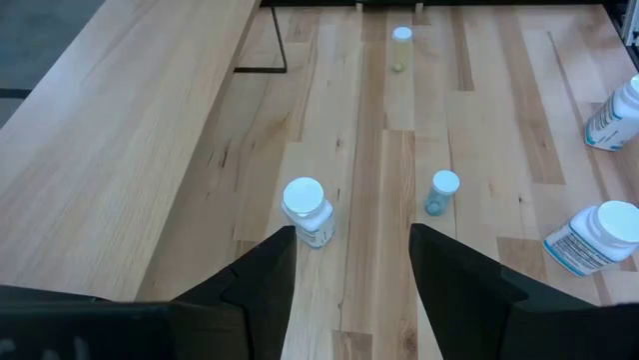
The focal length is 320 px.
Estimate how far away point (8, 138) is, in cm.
28.8
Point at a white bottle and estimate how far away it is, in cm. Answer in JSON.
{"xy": [595, 240], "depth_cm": 28.5}
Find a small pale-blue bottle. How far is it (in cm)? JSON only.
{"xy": [444, 186], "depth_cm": 32.6}
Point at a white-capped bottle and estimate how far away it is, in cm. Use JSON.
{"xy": [613, 123], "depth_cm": 36.9}
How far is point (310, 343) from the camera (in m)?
0.318
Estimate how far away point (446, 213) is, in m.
0.377
